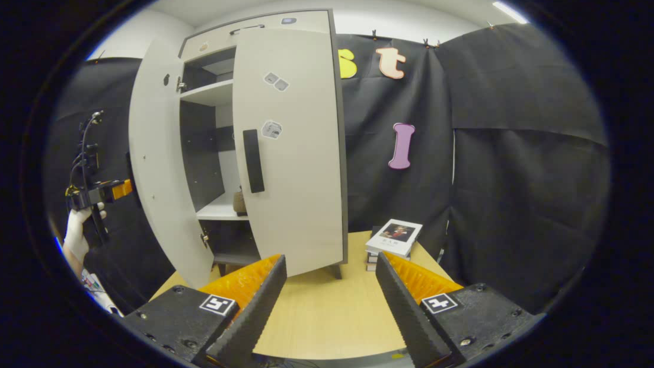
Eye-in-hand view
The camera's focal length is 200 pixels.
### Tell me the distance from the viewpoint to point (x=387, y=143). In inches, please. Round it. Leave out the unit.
39

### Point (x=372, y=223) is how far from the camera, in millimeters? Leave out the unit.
1120

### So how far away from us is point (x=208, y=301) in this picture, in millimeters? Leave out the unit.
60

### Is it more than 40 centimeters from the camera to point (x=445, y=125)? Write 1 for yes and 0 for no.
1

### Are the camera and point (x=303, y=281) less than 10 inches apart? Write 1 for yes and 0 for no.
0

